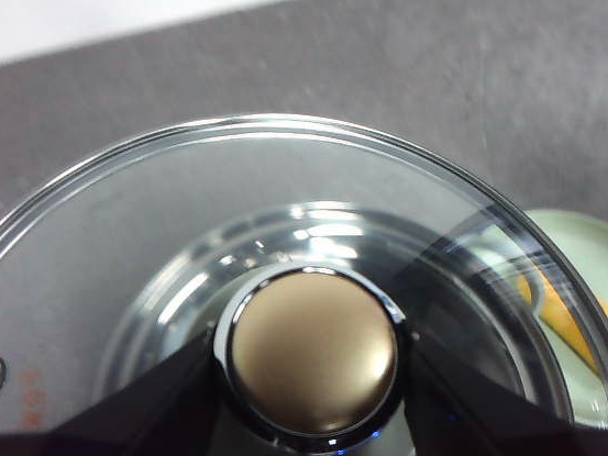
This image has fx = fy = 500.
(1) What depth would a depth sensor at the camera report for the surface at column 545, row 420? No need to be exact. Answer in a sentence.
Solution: The camera is 81 mm from the surface at column 545, row 420.
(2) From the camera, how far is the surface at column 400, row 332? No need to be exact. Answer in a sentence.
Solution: The surface at column 400, row 332 sits about 118 mm away.
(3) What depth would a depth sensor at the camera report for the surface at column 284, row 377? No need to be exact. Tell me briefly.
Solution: 103 mm, roughly.
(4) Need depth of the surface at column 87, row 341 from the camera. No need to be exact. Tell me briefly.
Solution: About 169 mm.
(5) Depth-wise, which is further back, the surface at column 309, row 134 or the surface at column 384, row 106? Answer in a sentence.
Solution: I'd go with the surface at column 384, row 106.
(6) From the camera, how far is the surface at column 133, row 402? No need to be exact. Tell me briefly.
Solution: Looks like 88 mm.
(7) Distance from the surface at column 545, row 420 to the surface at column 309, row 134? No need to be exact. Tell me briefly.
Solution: ~138 mm
